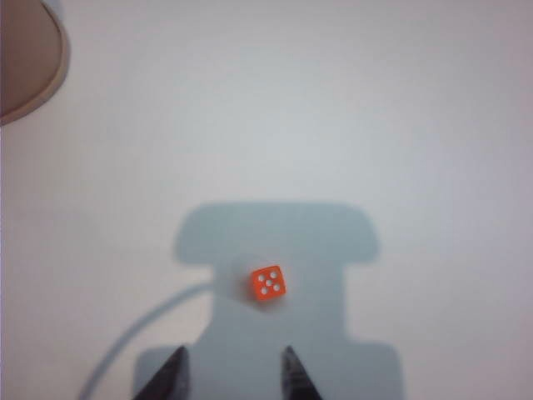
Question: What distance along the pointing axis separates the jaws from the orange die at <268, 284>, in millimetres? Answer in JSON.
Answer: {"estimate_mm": 46}

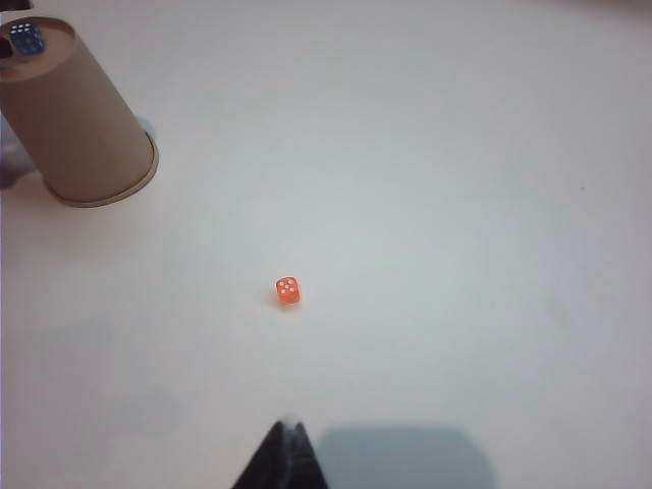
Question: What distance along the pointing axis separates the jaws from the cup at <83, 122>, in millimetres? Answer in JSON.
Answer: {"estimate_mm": 193}

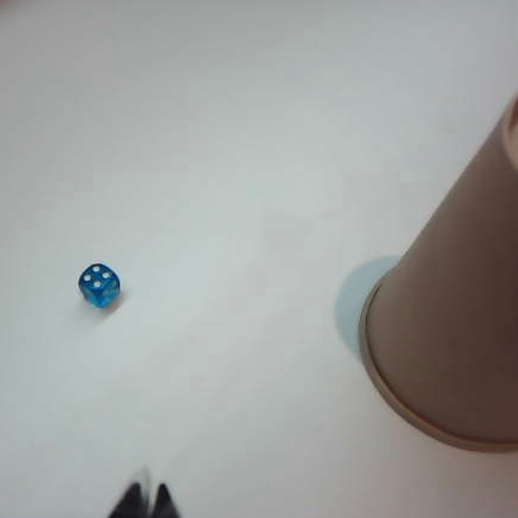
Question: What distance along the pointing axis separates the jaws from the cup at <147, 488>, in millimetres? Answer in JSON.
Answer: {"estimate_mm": 55}

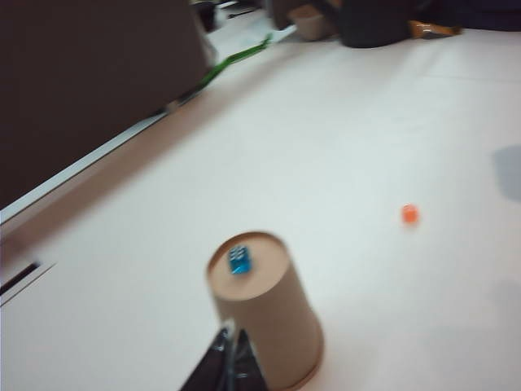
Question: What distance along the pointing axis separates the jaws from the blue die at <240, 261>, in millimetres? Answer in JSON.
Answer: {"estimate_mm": 110}

